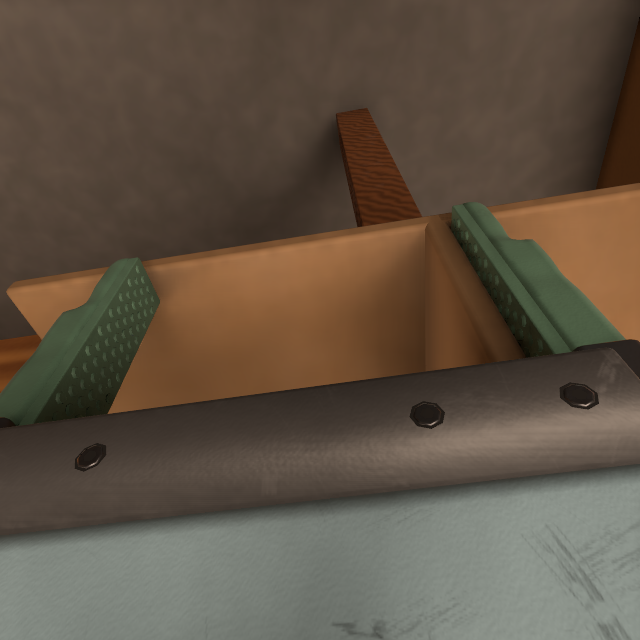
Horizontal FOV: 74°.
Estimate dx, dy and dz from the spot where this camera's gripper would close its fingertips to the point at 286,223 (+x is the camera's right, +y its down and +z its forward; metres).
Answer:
(-0.065, -0.189, 0.778)

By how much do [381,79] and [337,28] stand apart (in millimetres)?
111

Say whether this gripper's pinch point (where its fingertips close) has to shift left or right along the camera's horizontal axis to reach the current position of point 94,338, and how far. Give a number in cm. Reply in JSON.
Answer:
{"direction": "left", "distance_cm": 5.4}

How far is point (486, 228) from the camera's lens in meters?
0.12

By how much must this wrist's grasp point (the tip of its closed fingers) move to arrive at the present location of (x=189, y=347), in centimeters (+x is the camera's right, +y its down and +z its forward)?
(-4.6, 3.4, 2.6)

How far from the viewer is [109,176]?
85.4 centimetres

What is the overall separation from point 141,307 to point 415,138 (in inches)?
31.64

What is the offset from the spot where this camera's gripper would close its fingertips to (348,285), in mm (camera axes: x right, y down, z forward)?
(19, 10, 9)

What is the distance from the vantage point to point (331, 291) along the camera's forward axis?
161 millimetres

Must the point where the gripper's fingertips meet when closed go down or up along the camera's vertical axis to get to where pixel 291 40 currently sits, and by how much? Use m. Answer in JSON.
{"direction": "up", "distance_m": 0.453}

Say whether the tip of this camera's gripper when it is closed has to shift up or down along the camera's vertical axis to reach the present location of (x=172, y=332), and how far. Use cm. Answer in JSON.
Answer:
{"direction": "down", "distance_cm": 2.8}

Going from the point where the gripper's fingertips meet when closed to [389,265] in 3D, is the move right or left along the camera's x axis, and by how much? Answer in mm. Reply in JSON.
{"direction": "right", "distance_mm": 34}

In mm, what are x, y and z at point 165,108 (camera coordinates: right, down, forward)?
(-284, -389, 780)

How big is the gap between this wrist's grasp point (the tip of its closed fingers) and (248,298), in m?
0.03

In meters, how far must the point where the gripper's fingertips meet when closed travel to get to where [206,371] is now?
0.07

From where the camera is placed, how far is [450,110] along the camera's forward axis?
796mm

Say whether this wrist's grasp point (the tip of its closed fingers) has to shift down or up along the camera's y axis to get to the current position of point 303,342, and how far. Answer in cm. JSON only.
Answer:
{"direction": "down", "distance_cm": 3.2}

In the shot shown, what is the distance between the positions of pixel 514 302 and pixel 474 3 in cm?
81.7

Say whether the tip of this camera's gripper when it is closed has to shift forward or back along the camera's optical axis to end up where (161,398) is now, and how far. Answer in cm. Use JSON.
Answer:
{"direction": "forward", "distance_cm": 4.5}

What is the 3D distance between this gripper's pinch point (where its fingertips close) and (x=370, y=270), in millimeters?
28
